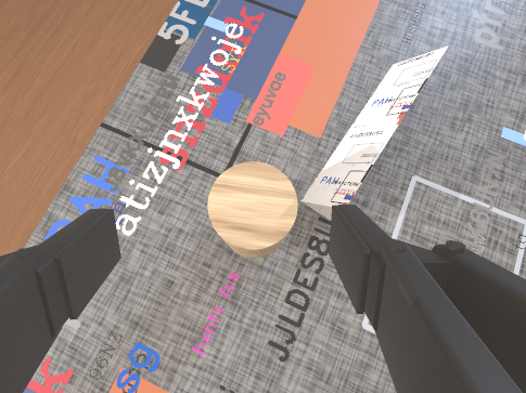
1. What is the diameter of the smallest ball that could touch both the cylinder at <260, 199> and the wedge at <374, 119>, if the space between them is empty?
around 1.8 cm
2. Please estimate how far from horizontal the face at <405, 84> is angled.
around 58°
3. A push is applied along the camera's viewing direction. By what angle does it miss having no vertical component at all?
around 76°
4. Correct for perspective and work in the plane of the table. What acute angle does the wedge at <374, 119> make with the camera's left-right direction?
around 56°
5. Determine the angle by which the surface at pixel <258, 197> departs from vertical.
around 90°
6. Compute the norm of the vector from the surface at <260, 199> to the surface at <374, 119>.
around 13.2 cm
